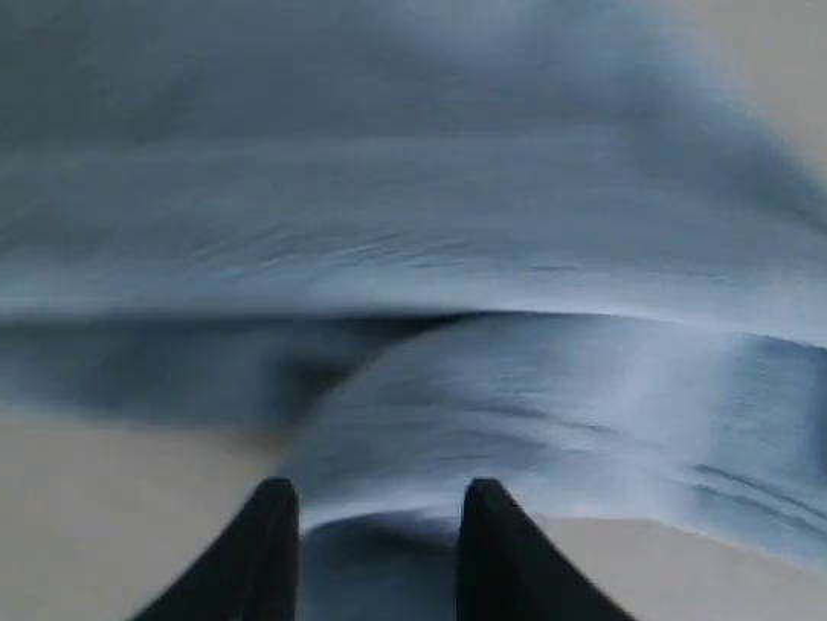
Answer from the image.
Query: Sideways, where's the towel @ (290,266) compared to the fingertips?
[a] 2.4 cm right
[b] 2.4 cm left
Result: b
Query: From the fingertips, how far forward (along the gripper axis) is the towel?
[a] 8.7 cm
[b] 18.3 cm
[c] 4.1 cm
[d] 1.9 cm
Result: a
Query: How far up or down in the gripper frame must the TCP shift to be aligned with the towel?
[a] 2.1 cm up
[b] 2.1 cm down
Result: a
